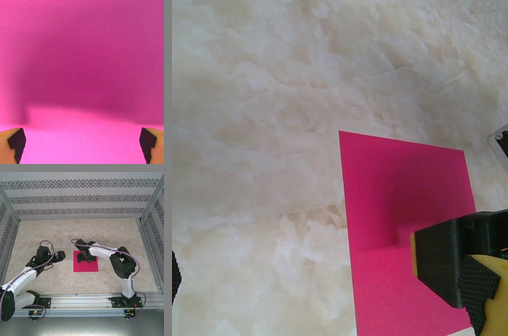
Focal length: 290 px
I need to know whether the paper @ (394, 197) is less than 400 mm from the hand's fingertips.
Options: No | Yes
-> Yes
